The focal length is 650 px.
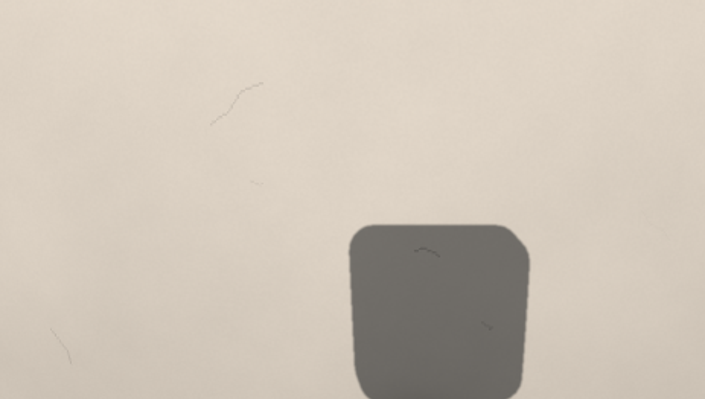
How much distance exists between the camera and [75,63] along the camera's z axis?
0.137 meters

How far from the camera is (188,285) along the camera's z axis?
0.154m

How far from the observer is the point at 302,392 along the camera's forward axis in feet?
0.534

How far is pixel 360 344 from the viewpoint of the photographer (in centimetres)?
15.7

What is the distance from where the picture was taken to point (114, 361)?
163 mm

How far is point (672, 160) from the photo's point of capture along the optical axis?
0.138 m

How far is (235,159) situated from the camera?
0.143 meters

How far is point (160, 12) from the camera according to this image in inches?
5.22
